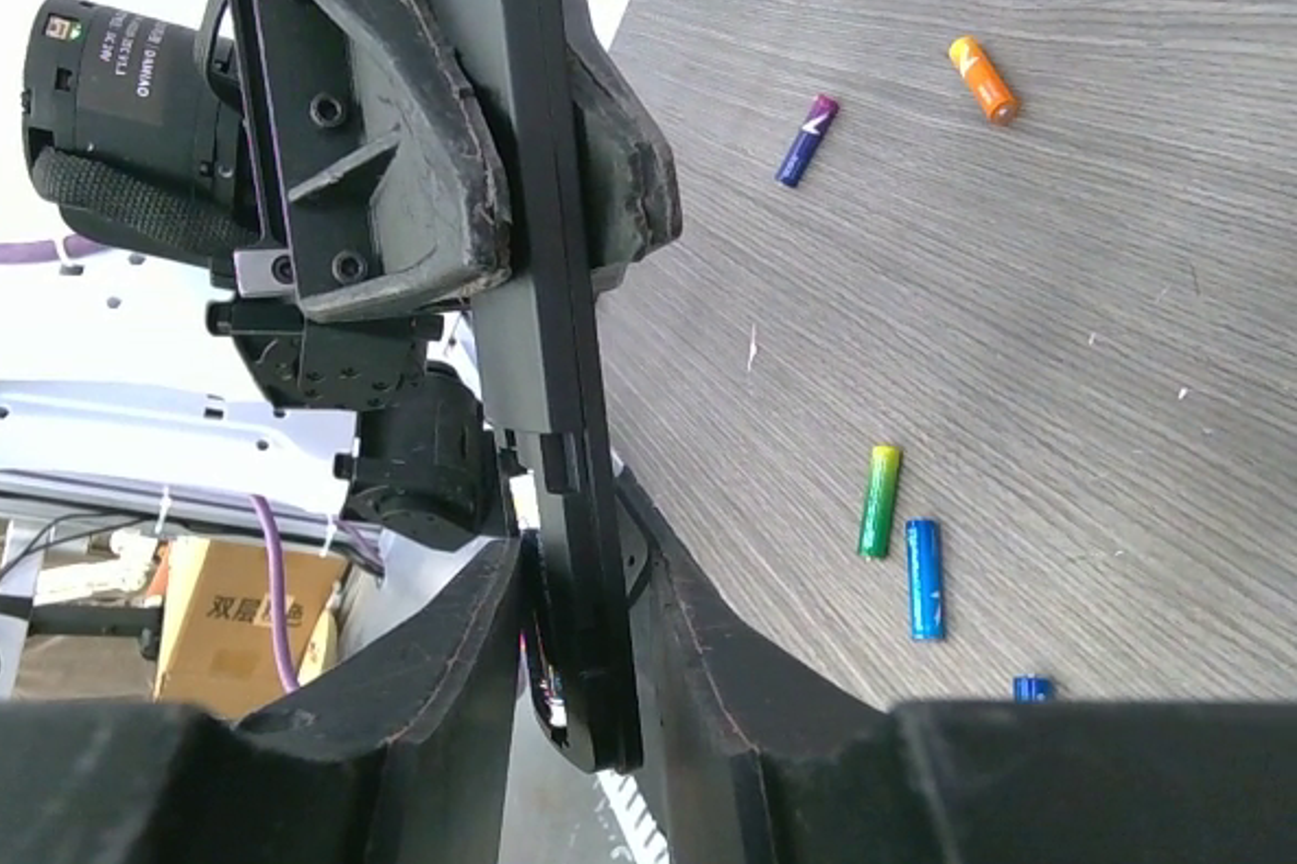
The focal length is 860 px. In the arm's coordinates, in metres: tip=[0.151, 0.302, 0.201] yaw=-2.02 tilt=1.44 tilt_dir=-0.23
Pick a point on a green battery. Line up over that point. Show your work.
Green battery: at (875, 523)
Where the gripper would land: (1146, 676)
Offset right in the image: about -0.077 m
Offset up in the image: about 0.068 m
Image right, in the arm's axes = (cos(yaw), sin(yaw)) = (cos(-2.02), sin(-2.02)) = (-0.434, -0.901)
Image up, in the arm's axes = (-sin(yaw), cos(yaw)) = (0.901, -0.434)
Move = offset right * image right + offset up * image up = -0.077 * (-0.434, -0.901) + 0.068 * (0.901, -0.434) = (0.095, 0.040) m
Goal = tip + move = (0.151, 0.302) + (0.095, 0.040) = (0.246, 0.342) m
Distance to move = sqrt(0.095^2 + 0.040^2) = 0.103 m
Lined up already (within 0.02 m)? 0.103 >= 0.02, so no
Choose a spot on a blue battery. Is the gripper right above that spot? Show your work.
Blue battery: at (919, 534)
Where the gripper would land: (1146, 676)
Offset right in the image: about -0.059 m
Offset up in the image: about 0.057 m
Image right, in the arm's axes = (cos(yaw), sin(yaw)) = (cos(-2.02), sin(-2.02)) = (-0.434, -0.901)
Image up, in the arm's axes = (-sin(yaw), cos(yaw)) = (0.901, -0.434)
Move = offset right * image right + offset up * image up = -0.059 * (-0.434, -0.901) + 0.057 * (0.901, -0.434) = (0.077, 0.028) m
Goal = tip + move = (0.151, 0.302) + (0.077, 0.028) = (0.228, 0.330) m
Distance to move = sqrt(0.077^2 + 0.028^2) = 0.082 m
Lined up (within 0.02 m)? 0.082 >= 0.02, so no
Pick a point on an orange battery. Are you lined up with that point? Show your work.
Orange battery: at (970, 60)
Where the gripper would land: (1146, 676)
Offset right in the image: about 0.004 m
Offset up in the image: about 0.228 m
Image right, in the arm's axes = (cos(yaw), sin(yaw)) = (cos(-2.02), sin(-2.02)) = (-0.434, -0.901)
Image up, in the arm's axes = (-sin(yaw), cos(yaw)) = (0.901, -0.434)
Move = offset right * image right + offset up * image up = 0.004 * (-0.434, -0.901) + 0.228 * (0.901, -0.434) = (0.204, -0.103) m
Goal = tip + move = (0.151, 0.302) + (0.204, -0.103) = (0.355, 0.199) m
Distance to move = sqrt(0.204^2 + (-0.103)^2) = 0.229 m
Lined up (within 0.02 m)? 0.229 >= 0.02, so no
